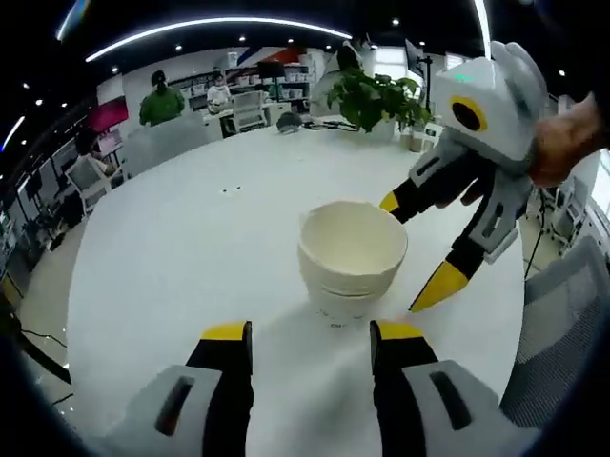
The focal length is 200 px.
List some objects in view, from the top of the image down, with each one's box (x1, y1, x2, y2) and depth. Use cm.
- black monitor: [257, 61, 285, 79], 285.7 cm
- green potted plant: [327, 70, 428, 140], 57.1 cm
- white office chair: [234, 91, 266, 132], 237.9 cm
- white paper cup: [298, 201, 407, 323], 15.6 cm

